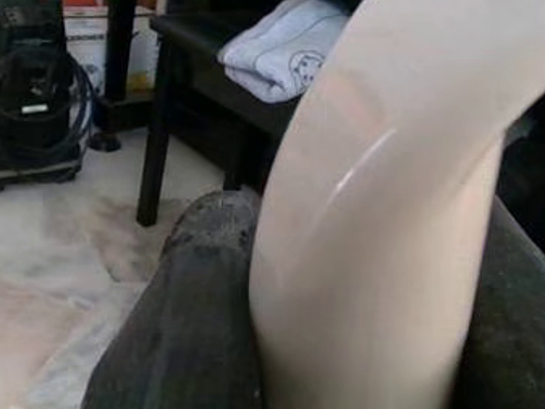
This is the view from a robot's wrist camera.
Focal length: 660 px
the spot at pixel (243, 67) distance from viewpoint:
100.7 cm
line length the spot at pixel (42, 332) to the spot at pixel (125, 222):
36.7 cm
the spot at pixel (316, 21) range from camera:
104.6 cm
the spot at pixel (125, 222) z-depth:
136.3 cm
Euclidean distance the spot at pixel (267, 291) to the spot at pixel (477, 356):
2.1 cm
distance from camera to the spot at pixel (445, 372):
6.5 cm
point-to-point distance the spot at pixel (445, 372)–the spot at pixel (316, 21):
103.0 cm
